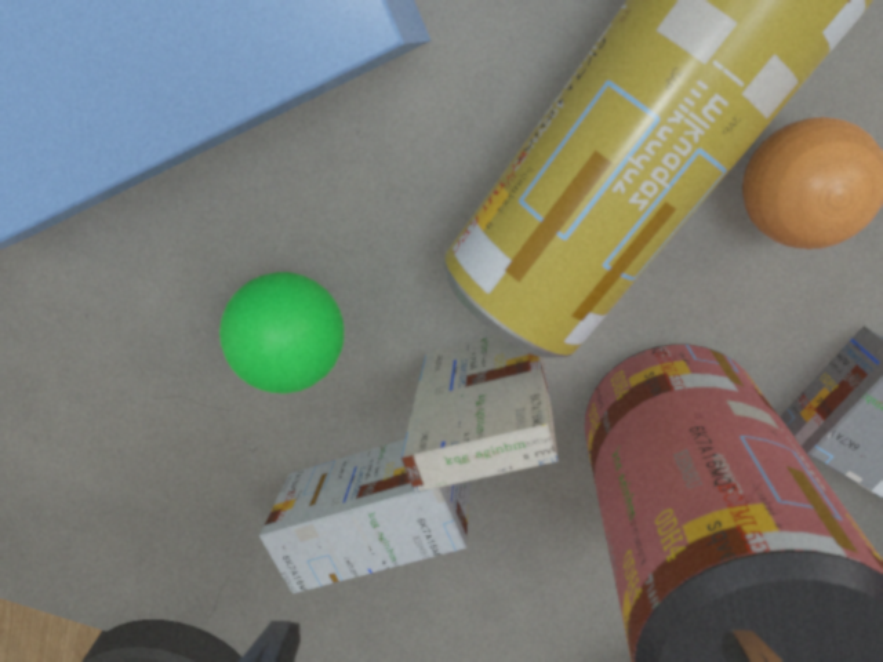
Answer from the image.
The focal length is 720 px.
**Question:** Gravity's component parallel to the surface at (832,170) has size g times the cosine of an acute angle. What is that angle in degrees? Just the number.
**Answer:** 67

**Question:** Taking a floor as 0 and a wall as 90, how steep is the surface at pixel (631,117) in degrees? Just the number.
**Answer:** 23

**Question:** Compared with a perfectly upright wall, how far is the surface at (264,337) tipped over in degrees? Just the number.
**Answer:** 70

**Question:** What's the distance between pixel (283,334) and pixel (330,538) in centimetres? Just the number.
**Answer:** 8.0

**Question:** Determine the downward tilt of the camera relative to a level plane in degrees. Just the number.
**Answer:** 67

